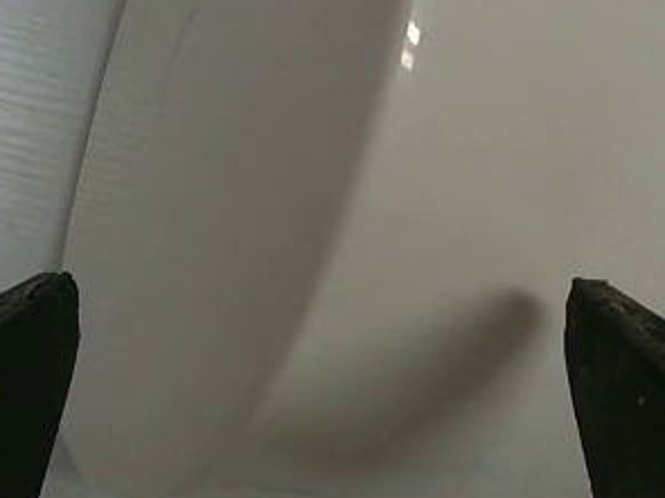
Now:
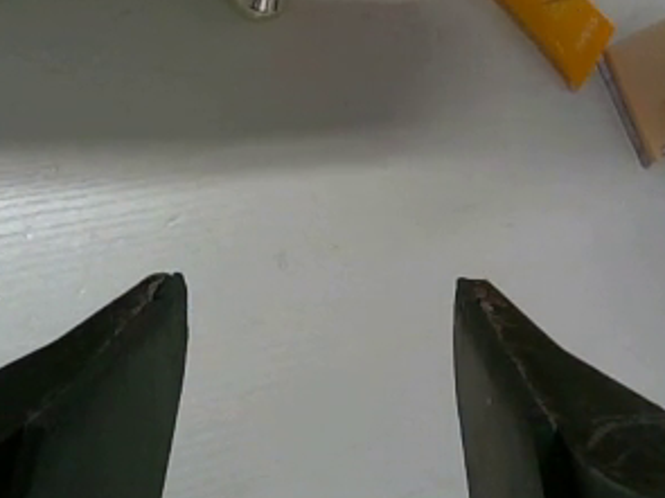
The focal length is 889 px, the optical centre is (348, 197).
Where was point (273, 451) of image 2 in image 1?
out of view
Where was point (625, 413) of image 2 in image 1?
on the gripper
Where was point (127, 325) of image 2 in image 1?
on the gripper
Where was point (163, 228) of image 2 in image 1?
out of view
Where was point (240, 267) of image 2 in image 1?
out of view
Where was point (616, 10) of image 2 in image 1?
out of view
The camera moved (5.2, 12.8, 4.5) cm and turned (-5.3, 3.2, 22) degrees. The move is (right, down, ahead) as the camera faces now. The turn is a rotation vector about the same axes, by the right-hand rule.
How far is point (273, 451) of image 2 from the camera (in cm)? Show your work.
Match in image 1: out of view, so can't triangulate
Depth ≈ 34.9 cm
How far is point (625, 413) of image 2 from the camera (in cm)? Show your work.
Match in image 1: it moves with the camera, so can't triangulate
Depth ≈ 8.7 cm
